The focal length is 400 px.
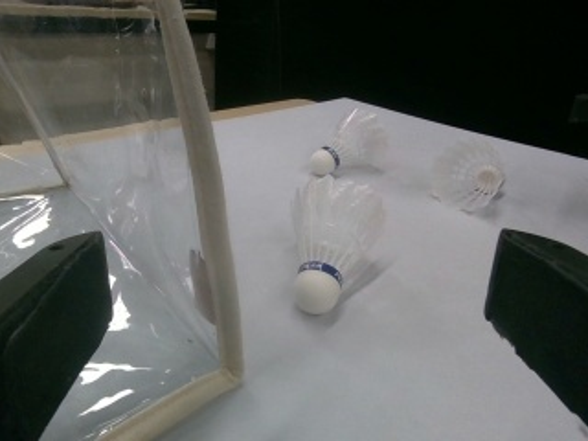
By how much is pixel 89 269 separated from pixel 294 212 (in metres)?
0.189

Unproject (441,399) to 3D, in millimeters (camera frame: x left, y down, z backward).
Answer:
(-68, 83, -190)

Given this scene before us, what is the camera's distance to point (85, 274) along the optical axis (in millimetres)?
77

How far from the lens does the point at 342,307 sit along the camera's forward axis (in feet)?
0.772

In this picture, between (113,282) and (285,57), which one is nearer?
(113,282)

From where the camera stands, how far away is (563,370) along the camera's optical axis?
74mm

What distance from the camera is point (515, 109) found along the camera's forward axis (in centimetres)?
83.3

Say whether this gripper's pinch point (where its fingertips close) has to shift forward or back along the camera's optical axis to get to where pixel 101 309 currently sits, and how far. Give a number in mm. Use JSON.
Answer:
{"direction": "back", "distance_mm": 29}

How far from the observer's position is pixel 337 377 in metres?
0.192

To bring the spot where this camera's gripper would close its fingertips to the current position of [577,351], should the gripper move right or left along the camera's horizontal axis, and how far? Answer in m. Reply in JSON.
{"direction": "right", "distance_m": 0.048}

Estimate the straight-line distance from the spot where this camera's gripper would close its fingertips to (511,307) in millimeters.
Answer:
54

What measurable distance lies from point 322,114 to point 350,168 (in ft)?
0.659

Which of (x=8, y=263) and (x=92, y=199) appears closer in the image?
(x=8, y=263)

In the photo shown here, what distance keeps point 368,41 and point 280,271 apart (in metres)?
0.958

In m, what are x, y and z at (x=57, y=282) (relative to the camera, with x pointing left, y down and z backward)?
(0.042, 0.011, -0.068)

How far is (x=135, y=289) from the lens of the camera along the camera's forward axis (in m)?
0.223

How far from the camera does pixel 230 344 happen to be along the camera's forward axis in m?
0.170

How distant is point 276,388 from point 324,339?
0.137 feet

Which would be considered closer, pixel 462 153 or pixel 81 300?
pixel 81 300

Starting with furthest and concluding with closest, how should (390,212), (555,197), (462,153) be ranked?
(555,197)
(462,153)
(390,212)

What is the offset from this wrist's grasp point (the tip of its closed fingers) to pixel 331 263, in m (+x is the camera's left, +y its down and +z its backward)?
(-0.021, 0.017, -0.111)

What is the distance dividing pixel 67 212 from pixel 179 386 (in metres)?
0.183

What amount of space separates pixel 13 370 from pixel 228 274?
0.099 m

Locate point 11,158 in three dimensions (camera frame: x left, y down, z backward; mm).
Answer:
(265, -58, -349)

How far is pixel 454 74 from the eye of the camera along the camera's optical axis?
0.909 m

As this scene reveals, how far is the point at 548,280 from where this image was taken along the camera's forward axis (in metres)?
0.077

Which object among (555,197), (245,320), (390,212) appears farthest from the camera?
(555,197)
